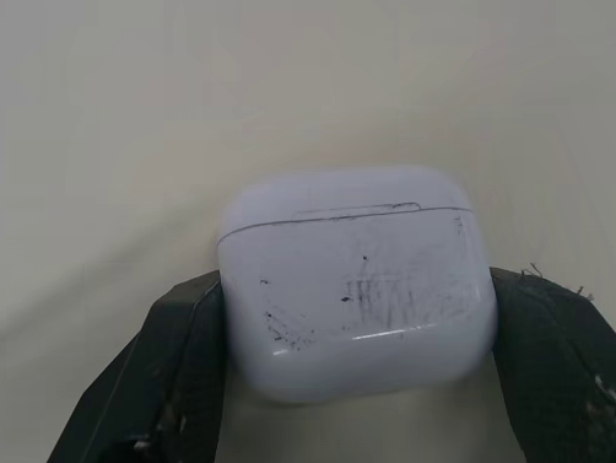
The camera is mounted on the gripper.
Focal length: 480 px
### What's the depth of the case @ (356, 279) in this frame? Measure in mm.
82 millimeters.

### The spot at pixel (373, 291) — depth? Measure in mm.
82 millimeters.

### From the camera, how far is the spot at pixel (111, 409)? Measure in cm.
6.3 centimeters.

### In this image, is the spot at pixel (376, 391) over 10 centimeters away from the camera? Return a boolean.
False

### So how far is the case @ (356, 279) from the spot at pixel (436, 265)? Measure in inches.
0.6 inches.

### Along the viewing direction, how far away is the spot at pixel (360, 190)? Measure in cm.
9.1 centimeters.

